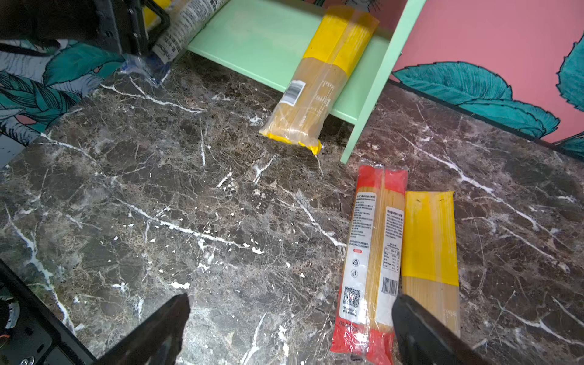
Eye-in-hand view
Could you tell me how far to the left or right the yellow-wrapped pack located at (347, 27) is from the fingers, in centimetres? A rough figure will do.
10 to the right

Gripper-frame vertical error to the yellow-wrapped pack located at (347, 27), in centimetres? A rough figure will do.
15 up

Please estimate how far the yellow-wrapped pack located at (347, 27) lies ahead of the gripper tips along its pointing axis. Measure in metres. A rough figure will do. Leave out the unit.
0.33

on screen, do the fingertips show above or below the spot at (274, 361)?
above

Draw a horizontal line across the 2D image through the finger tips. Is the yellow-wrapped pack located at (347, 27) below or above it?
above

